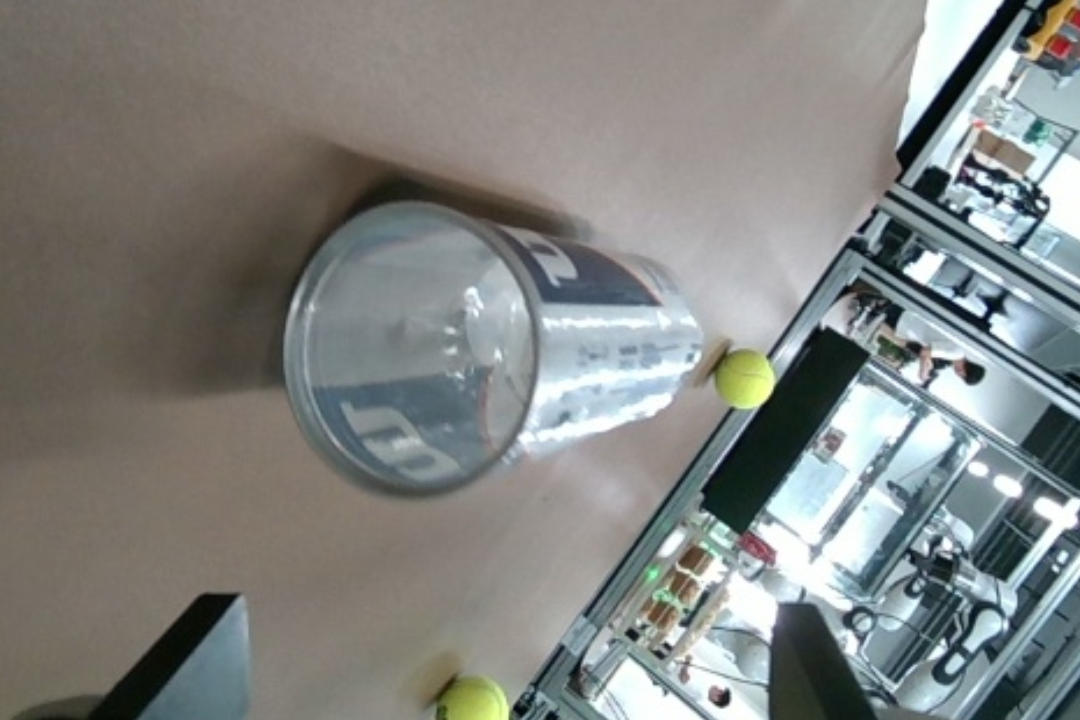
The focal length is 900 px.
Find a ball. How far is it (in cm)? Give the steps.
Pixel: (474, 707)
Opposite edges: (435, 716), (507, 716)
Span in the image = 507 - 435 = 72 px
Real span ≈ 6.4 cm
Depth = focal length × real span / span in the image = 900 × 6.4 / 72 = 80.0 cm
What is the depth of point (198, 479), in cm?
26.2
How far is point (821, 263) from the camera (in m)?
1.288
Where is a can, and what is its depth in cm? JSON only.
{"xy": [509, 307], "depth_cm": 23.3}
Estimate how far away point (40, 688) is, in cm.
25.8
